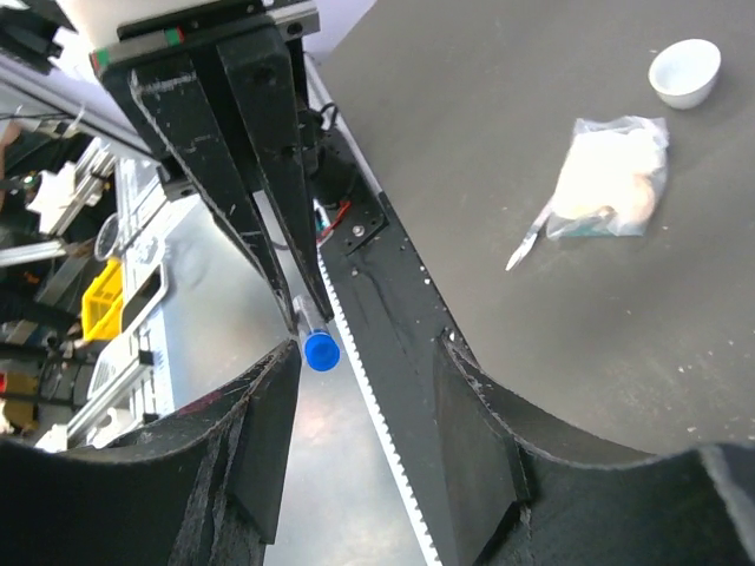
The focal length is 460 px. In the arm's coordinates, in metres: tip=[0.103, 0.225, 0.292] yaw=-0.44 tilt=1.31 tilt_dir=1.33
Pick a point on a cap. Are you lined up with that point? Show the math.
Cap: at (319, 350)
Spot straight below the gripper: (583, 419)
Offset right in the picture ~ -0.029 m
Offset up in the picture ~ 0.005 m
Picture right, in the arm's axes = (cos(yaw), sin(yaw)) = (cos(-0.44), sin(-0.44)) = (0.905, -0.426)
Picture up, in the arm's axes = (-sin(yaw), cos(yaw)) = (0.426, 0.905)
Move = offset right * picture right + offset up * picture up = -0.029 * (0.905, -0.426) + 0.005 * (0.426, 0.905) = (-0.024, 0.017) m
New position = tip + move = (0.103, 0.225) + (-0.024, 0.017) = (0.079, 0.242) m
Distance to move = sqrt((-0.024)**2 + 0.017**2) = 0.029 m
Lined up (within 0.02 m)? 0.029 >= 0.02, so no
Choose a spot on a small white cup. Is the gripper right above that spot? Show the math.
Small white cup: at (684, 71)
Spot straight below the gripper: (583, 419)
Offset right in the picture ~ 0.123 m
Offset up in the picture ~ 0.250 m
Picture right, in the arm's axes = (cos(yaw), sin(yaw)) = (cos(-0.44), sin(-0.44)) = (0.905, -0.426)
Picture up, in the arm's axes = (-sin(yaw), cos(yaw)) = (0.426, 0.905)
Move = offset right * picture right + offset up * picture up = 0.123 * (0.905, -0.426) + 0.250 * (0.426, 0.905) = (0.218, 0.174) m
New position = tip + move = (0.103, 0.225) + (0.218, 0.174) = (0.321, 0.399) m
Distance to move = sqrt(0.218**2 + 0.174**2) = 0.279 m
Lined up (within 0.02 m)? 0.279 >= 0.02, so no
